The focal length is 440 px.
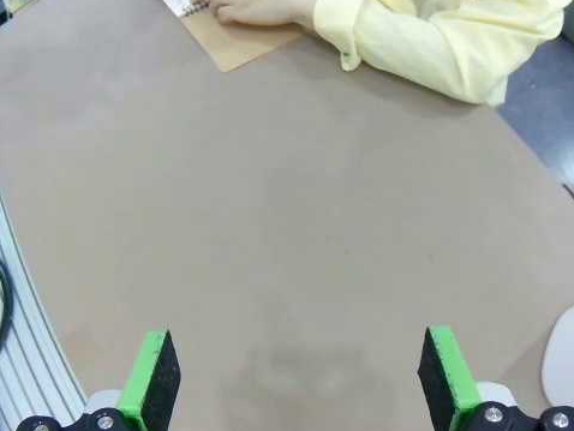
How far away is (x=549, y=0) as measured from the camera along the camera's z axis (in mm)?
405

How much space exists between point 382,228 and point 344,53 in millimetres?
236

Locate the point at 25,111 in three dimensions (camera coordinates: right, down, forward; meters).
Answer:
(-0.378, -0.150, 0.539)

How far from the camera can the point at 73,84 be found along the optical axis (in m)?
0.55

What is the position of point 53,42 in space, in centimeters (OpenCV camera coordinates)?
(-37.3, -27.3, 58.7)

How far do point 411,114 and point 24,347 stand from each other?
2.092 ft

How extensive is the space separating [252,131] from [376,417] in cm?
34.4

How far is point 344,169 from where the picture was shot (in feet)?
1.60

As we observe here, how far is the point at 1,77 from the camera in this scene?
569mm

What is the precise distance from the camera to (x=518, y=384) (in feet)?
1.28

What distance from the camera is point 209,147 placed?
50.3 cm

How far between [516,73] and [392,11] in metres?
1.47

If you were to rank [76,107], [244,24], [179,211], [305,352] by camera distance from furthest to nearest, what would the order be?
[244,24] → [76,107] → [179,211] → [305,352]

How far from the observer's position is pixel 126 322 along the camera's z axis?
0.43 metres

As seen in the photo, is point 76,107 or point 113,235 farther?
point 76,107

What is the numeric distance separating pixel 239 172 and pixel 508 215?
12.41 inches

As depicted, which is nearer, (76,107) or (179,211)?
(179,211)

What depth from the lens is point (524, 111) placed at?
5.214ft

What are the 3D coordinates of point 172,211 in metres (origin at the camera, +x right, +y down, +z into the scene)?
(-0.128, -0.004, 0.474)

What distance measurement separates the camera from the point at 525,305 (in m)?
0.42

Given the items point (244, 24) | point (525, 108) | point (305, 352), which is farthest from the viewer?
point (525, 108)

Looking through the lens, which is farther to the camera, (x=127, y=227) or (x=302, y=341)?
(x=127, y=227)

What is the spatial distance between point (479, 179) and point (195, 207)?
0.33 meters
